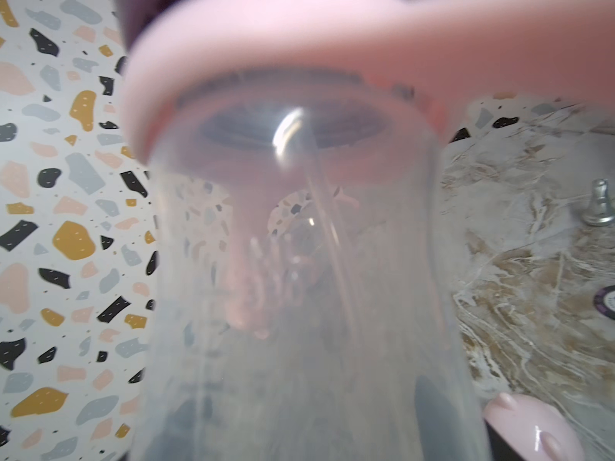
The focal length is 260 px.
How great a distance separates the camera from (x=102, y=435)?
0.466m

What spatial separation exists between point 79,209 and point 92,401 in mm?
329

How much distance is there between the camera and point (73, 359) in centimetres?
45.1

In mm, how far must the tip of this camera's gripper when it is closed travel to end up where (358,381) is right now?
184

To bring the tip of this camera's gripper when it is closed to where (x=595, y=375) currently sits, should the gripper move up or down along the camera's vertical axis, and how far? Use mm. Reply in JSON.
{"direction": "down", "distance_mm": 72}

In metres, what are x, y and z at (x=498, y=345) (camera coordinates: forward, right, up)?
(0.286, 0.219, -0.124)

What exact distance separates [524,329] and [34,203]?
738 millimetres

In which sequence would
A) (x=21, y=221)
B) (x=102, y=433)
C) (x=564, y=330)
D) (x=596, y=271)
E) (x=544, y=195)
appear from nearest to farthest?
1. (x=564, y=330)
2. (x=596, y=271)
3. (x=544, y=195)
4. (x=21, y=221)
5. (x=102, y=433)

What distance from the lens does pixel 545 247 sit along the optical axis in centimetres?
33.6

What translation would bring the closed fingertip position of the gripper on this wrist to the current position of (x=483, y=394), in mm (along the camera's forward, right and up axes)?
(166, 182, -106)

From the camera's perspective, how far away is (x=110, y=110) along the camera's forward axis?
0.534 m

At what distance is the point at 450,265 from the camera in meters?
0.394

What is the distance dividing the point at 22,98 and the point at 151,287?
1.207 feet

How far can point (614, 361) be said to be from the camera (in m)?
0.230

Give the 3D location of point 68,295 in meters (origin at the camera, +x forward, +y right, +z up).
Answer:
(0.458, -0.423, -0.108)

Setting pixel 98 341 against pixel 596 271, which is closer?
pixel 596 271

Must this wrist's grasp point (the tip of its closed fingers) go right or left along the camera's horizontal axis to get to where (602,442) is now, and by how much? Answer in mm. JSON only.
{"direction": "right", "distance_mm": 241}

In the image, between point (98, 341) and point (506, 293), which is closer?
point (506, 293)

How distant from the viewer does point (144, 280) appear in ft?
1.788

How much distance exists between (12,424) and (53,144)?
1.410 ft

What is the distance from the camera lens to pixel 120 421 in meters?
0.486

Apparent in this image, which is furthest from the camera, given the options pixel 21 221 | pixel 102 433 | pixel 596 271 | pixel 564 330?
pixel 102 433

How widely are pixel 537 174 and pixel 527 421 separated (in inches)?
15.27

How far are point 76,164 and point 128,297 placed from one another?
0.251 m

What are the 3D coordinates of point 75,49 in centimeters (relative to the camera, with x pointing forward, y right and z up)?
(50.4, -43.6, 31.9)

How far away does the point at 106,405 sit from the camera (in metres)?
0.476

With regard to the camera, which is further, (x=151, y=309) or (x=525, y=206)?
(x=151, y=309)
